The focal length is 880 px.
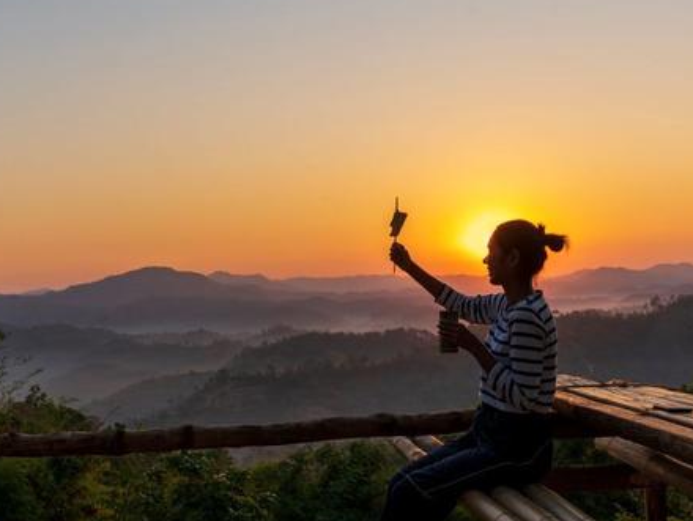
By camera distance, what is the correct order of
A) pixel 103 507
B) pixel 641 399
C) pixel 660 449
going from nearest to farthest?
pixel 660 449 < pixel 641 399 < pixel 103 507

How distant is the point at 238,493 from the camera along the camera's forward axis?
18325 mm

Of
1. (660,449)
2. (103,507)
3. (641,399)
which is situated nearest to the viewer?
(660,449)

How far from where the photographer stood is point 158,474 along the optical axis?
17.9 m

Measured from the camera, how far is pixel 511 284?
361 cm

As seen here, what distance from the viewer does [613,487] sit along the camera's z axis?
14.7 ft

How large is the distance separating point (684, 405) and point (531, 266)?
2.66 feet

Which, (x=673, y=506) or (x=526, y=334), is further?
(x=673, y=506)

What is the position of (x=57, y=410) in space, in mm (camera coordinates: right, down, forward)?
(-7519, 3895, 22614)

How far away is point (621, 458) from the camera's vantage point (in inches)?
162

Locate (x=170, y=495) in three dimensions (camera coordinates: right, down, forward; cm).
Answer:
(-353, 471, 1750)

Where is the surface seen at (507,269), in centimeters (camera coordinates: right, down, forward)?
(65, 4, 360)

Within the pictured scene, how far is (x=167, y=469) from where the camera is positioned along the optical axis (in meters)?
18.3

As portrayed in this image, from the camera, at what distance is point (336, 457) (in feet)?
81.0

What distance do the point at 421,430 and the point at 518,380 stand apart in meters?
0.73

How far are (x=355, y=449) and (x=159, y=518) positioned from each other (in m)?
8.62

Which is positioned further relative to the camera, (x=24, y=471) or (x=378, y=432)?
(x=24, y=471)

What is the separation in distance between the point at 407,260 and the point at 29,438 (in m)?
1.85

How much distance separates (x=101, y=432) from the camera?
12.0ft

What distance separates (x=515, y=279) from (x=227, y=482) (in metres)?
15.8

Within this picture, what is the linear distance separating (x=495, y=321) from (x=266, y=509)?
57.7 feet

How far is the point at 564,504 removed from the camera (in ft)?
10.7

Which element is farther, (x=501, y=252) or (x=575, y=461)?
(x=575, y=461)
